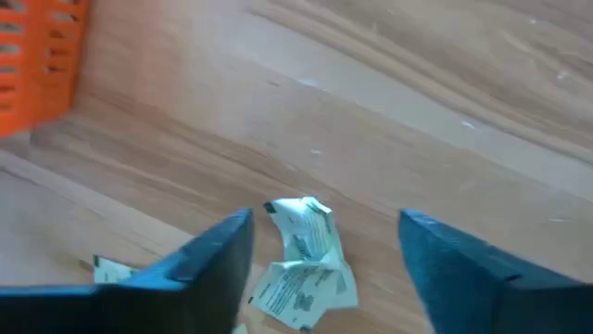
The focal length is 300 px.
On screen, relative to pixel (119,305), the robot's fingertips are higher.
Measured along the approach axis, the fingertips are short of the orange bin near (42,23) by 0.023 m.
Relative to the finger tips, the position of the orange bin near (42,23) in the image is higher.
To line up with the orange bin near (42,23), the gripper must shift left.
